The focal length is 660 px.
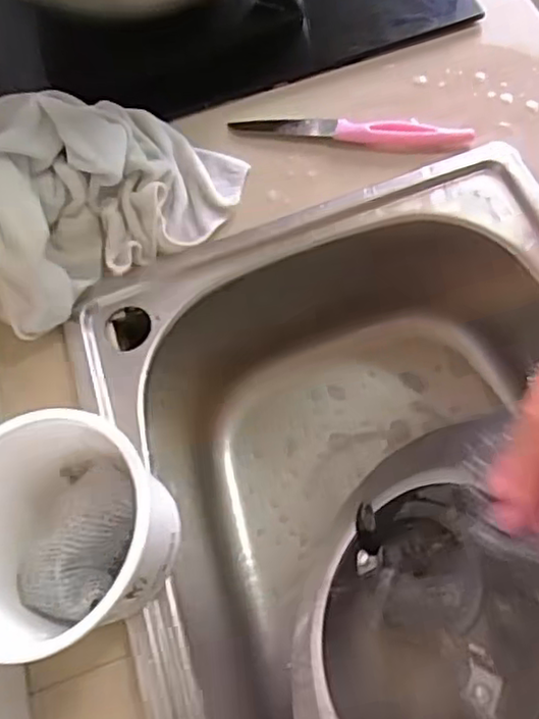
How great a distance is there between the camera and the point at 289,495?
23.06 inches

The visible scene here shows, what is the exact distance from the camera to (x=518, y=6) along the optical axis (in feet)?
1.757

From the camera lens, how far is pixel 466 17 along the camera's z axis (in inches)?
21.35

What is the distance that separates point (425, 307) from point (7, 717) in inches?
15.98

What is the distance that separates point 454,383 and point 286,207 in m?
0.231

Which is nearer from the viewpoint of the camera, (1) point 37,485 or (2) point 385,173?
(1) point 37,485

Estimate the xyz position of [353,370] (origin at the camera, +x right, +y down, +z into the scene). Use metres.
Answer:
(0.081, 0.008, 0.615)

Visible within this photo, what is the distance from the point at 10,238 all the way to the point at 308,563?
13.32 inches

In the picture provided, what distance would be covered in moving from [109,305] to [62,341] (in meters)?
0.041

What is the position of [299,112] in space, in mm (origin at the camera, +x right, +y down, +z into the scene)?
(26, -211, 539)

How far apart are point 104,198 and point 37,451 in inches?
7.93

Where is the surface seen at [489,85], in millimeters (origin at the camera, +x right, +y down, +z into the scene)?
(186, -232, 515)

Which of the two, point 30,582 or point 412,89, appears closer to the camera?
point 30,582

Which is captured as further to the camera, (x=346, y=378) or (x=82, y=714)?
(x=346, y=378)

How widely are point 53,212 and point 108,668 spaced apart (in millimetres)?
303

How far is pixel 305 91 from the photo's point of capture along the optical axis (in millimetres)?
547

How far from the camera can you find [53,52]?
535mm

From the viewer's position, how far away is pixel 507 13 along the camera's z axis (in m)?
0.536

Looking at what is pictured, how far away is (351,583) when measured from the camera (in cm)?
43.8

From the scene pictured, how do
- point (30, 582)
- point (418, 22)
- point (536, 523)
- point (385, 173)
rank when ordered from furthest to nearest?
point (418, 22) → point (385, 173) → point (30, 582) → point (536, 523)

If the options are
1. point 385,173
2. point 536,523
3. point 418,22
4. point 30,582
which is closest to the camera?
point 536,523

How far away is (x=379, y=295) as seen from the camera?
558 mm

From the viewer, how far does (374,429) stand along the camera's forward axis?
59.6 centimetres
